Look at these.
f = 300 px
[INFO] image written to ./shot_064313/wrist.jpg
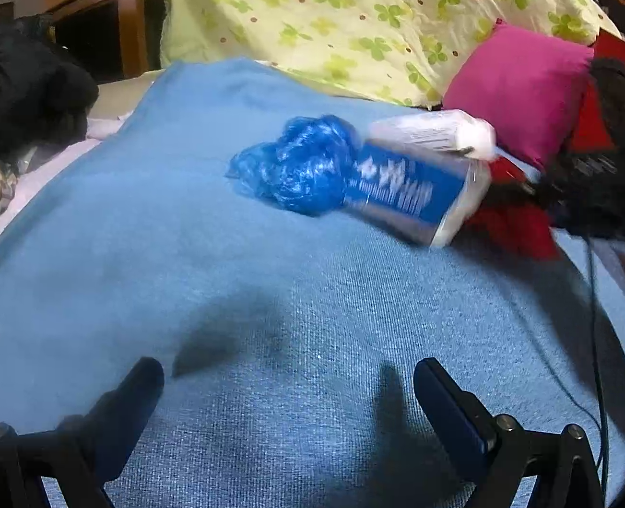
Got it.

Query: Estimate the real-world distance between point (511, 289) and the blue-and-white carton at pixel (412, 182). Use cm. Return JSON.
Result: {"value_cm": 10.0}
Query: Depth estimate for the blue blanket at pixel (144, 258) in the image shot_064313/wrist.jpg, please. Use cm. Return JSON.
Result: {"value_cm": 16.0}
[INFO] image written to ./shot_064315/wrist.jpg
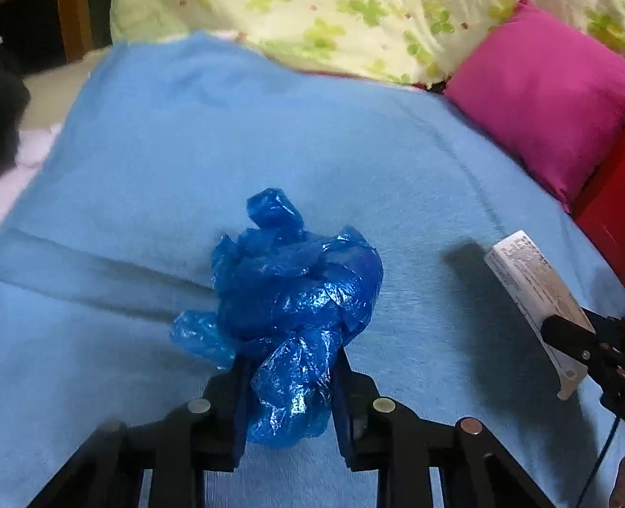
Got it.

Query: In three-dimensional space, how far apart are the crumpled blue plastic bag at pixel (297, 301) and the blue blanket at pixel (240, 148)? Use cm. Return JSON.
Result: {"value_cm": 23.4}
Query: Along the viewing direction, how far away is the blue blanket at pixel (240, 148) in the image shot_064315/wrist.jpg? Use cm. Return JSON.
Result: {"value_cm": 28.2}
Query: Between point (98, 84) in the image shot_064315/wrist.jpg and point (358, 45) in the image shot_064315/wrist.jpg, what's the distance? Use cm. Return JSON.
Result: {"value_cm": 55.5}
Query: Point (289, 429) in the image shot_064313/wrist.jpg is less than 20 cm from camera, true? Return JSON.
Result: {"value": true}
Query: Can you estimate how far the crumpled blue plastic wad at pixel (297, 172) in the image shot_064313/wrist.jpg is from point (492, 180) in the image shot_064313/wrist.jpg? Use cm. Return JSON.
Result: {"value_cm": 14.0}
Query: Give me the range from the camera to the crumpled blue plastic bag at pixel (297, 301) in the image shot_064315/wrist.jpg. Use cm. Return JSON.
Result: {"value_cm": 9.5}
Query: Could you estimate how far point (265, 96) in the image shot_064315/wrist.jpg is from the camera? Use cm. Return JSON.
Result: {"value_cm": 37.6}
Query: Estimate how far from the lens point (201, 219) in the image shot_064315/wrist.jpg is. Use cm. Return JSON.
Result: {"value_cm": 21.3}
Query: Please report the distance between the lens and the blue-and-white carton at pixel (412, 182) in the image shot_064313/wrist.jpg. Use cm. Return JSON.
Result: {"value_cm": 18.7}
